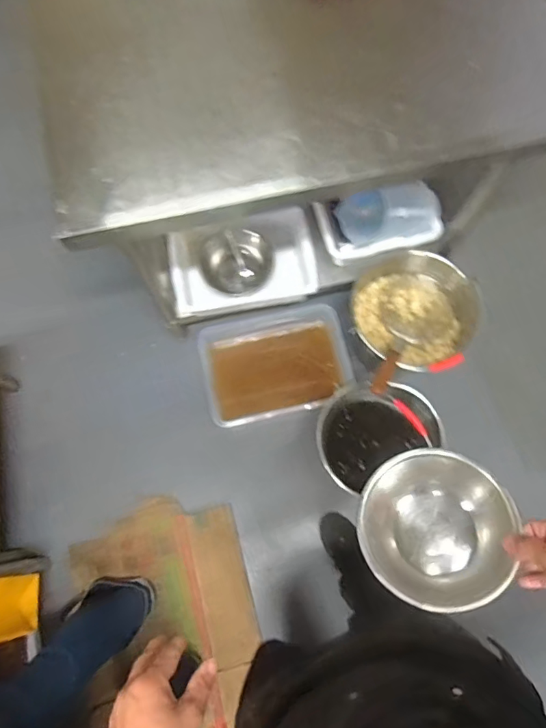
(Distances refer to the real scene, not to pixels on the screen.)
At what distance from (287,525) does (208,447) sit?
0.311m

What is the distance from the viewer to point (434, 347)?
4.160ft

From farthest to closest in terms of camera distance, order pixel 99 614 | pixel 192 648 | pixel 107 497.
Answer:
pixel 107 497 → pixel 192 648 → pixel 99 614

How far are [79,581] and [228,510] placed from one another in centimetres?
41.0

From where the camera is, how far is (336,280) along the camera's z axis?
1.305 metres

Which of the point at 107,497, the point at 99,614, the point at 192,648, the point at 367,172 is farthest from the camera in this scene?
the point at 107,497

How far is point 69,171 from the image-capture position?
825 millimetres

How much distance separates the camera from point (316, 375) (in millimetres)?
1395

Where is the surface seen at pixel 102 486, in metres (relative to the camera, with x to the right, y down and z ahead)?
(-0.489, 0.350, 1.392)

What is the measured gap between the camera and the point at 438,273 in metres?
1.292

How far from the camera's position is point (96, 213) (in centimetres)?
79.2

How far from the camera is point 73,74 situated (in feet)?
2.952

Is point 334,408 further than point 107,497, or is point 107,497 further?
point 107,497

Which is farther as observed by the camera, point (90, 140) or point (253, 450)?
point (253, 450)

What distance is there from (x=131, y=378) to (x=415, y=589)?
45.90 inches

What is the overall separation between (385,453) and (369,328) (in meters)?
0.334

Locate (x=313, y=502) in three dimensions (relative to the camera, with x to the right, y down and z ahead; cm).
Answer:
(11.2, 38.3, 134.2)

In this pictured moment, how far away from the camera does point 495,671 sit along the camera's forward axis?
1.542 feet

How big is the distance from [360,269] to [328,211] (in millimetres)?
177

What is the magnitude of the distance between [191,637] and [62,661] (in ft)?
1.711

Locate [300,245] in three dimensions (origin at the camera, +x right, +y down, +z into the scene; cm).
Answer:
(7.3, -32.1, 131.3)

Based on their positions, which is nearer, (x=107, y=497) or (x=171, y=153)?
(x=171, y=153)

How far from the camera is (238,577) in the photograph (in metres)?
1.309
